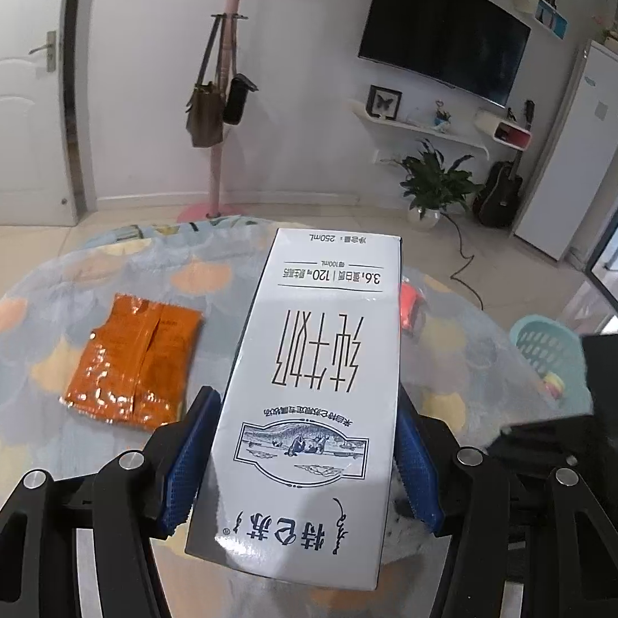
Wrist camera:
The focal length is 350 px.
If a person carried the white milk carton @ (320, 383) to the pink coat stand @ (215, 177), would they be moving it farther from the camera or closer to the camera? Return JSON. -> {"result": "farther"}
If the robot picked up the potted plant, would it need to carry it left or right to reach the orange wrapper? Return JSON. -> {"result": "left"}
Going by the photo, to move the teal laundry-style basket @ (548, 349) to where the white milk carton @ (320, 383) is, would you go right or left? Return JSON. -> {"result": "left"}
Which direction in the image, down or up, should the teal laundry-style basket @ (548, 349) be moved toward the potted plant? Return JSON. -> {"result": "up"}
From the viewpoint of the camera, is the potted plant to the right or left of the pink coat stand @ (215, 177)? Return JSON. -> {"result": "right"}
Hey, can you tell me if the white milk carton @ (320, 383) is narrower than 10 centimetres? Return JSON. -> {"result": true}
From the camera's point of view, does the orange wrapper need to move closer or farther to get to the pink coat stand @ (215, 177)? Return JSON. -> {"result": "farther"}
